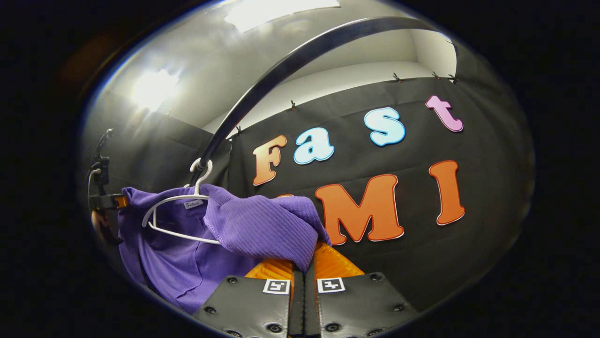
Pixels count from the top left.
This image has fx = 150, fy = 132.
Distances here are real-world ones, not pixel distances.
straight-line distance the point at <202, 99> to the point at <247, 159>: 84.9 inches
additional distance the point at <272, 148> beyond the point at <339, 211>: 16.4 inches
camera-to-point at <226, 94> distance: 80.4 inches
point-to-point distance the point at <272, 148>–the point at <339, 211>: 26.9 inches
the point at <244, 135> or the point at <247, 159> in front: the point at <247, 159>
